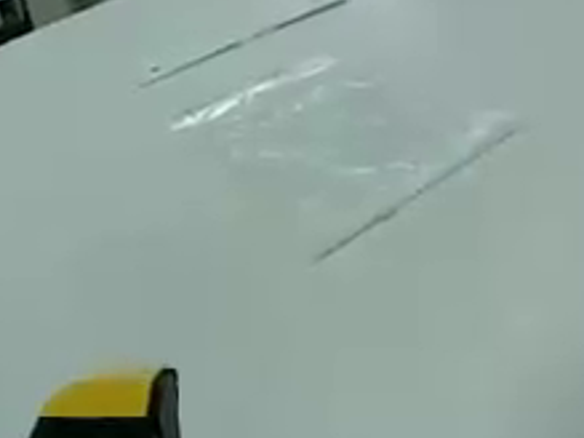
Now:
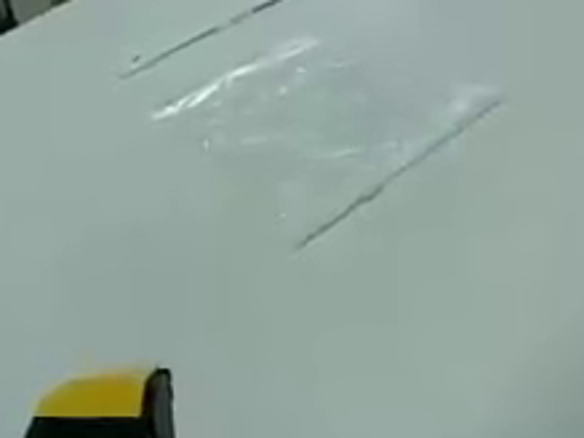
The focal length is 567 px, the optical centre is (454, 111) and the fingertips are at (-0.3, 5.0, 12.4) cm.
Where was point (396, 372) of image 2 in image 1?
[405, 388]
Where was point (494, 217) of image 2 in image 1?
[509, 242]
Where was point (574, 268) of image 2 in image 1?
out of view
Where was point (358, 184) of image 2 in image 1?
[375, 203]
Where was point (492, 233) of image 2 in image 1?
[505, 258]
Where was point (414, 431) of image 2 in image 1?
out of view
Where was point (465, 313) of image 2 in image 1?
[476, 335]
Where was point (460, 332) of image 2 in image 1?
[470, 353]
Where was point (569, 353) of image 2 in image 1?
[577, 379]
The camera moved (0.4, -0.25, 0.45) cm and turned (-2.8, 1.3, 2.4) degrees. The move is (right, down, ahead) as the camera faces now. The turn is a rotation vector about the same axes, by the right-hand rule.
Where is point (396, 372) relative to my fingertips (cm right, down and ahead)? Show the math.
Match in image 1: (405, 388)
Lens distortion: too large to triangulate
Estimated depth ≈ 21.0 cm
Right of the camera ≈ -2.4 cm
Down from the camera ≈ 10.5 cm
From the fingertips = (right, down, depth) - fingertips = (-2.4, 10.5, 21.0) - (-0.3, 5.0, 12.4) = (-2.1, 5.5, 8.6) cm
Between the fingers? no
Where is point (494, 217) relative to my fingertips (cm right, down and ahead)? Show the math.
Match in image 1: (509, 242)
Lens distortion: small
With the camera's turn undone = (509, 242) rotated by (2.8, -1.3, -2.4) degrees = (500, 211)
Disparity in x = 500 - 494 = 6 px, too small to triangulate
Estimated depth ≈ 28.6 cm
Right of the camera = (x - centre x) * depth / focal length = (494 - 454) * 28.6 / 567 = 2.0 cm
Down from the camera = (y - centre y) * depth / focal length = (217 - 111) * 28.6 / 567 = 5.3 cm
From the fingertips = (right, down, depth) - fingertips = (2.0, 5.3, 28.6) - (-0.3, 5.0, 12.4) = (2.3, 0.3, 16.2) cm
Between the fingers? no
